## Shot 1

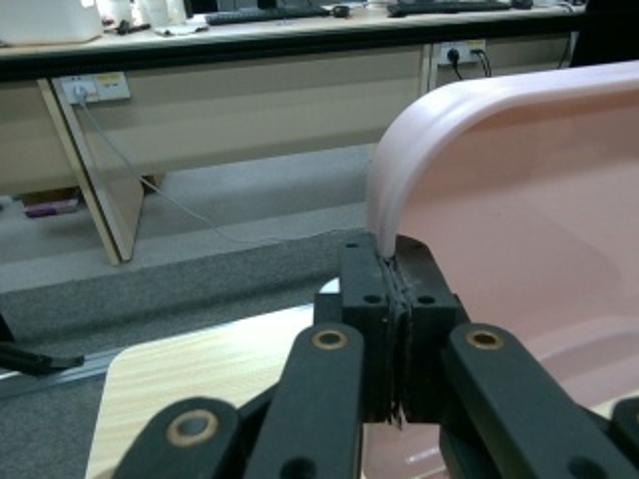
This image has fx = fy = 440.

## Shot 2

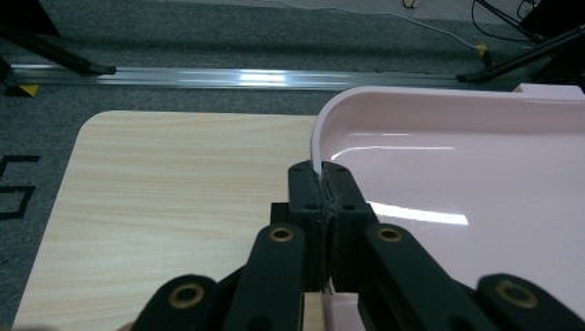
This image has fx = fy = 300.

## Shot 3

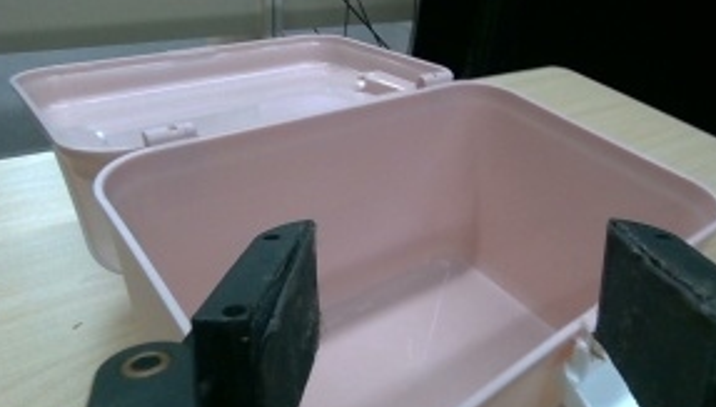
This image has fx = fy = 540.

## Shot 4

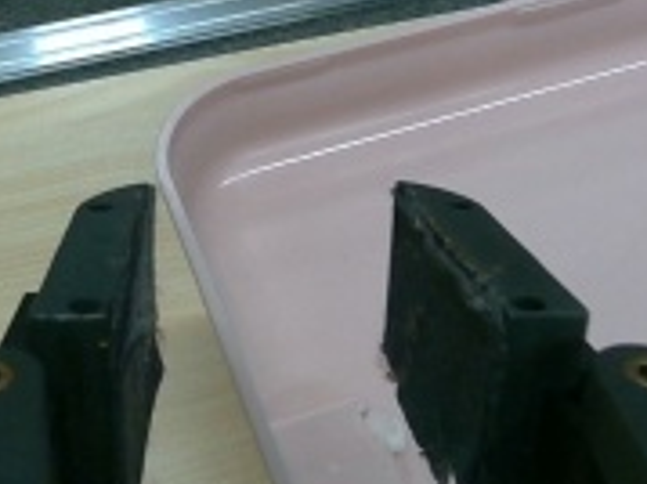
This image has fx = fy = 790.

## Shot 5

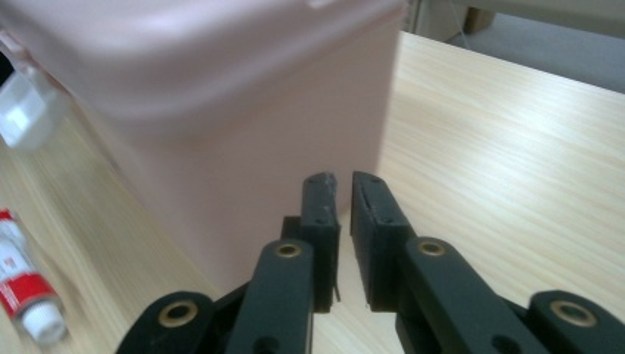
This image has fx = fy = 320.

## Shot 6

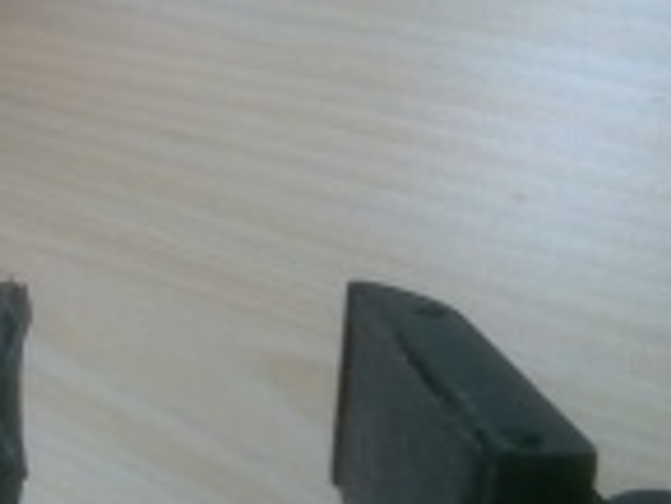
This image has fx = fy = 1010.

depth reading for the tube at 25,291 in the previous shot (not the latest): 0.6 feet
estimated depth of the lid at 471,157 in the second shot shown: 0.6 feet
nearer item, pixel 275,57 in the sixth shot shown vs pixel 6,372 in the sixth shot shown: pixel 6,372 in the sixth shot shown
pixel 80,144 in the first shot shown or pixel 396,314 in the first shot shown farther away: pixel 80,144 in the first shot shown
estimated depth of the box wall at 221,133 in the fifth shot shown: 0.4 feet
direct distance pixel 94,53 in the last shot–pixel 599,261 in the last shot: 0.5 feet
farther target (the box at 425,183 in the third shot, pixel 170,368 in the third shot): the box at 425,183 in the third shot
